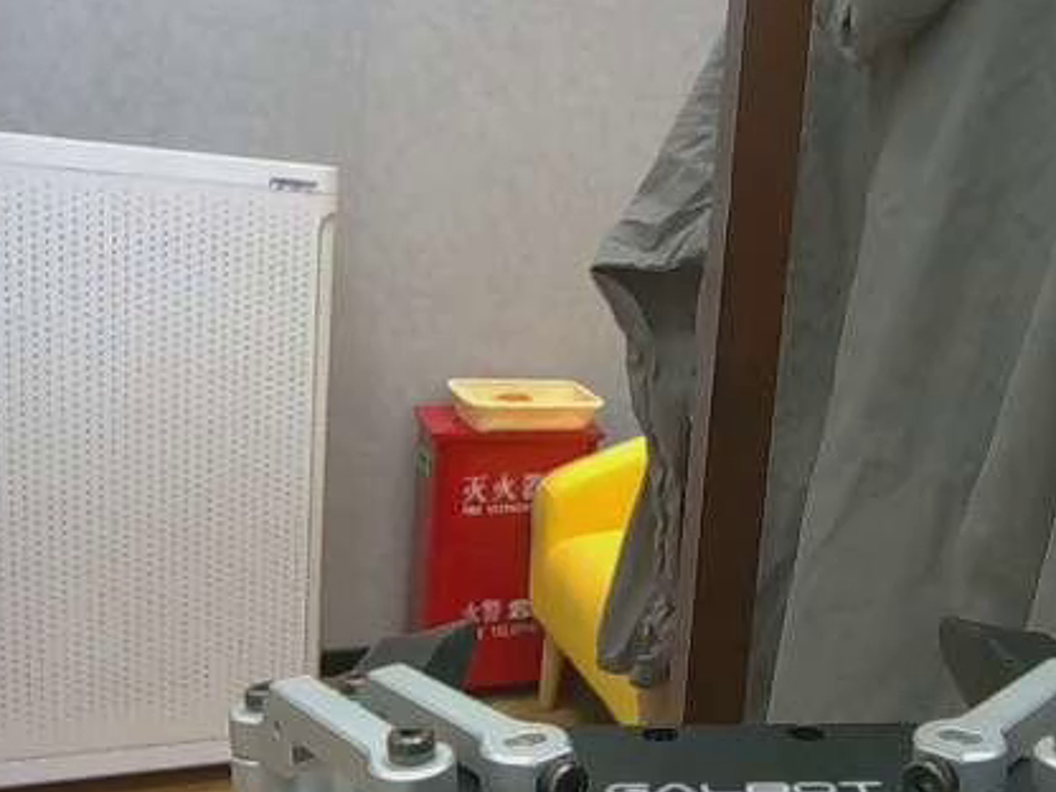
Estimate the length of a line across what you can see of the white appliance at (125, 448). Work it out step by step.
Actual span ~ 93.2 cm
Endpoints: (125, 148), (125, 770)
Apparent span = 770 - 148 = 622 px
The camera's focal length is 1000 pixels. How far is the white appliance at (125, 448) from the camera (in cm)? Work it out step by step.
Depth = focal length * actual span / apparent span = 1000 * 93.2 / 622 = 149.8 cm
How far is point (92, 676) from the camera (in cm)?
148.3
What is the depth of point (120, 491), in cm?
144.5
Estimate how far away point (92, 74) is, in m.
1.648
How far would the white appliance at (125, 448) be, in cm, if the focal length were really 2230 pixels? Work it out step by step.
Depth = focal length * actual span / apparent span = 2230 * 93.2 / 622 = 334.1 cm
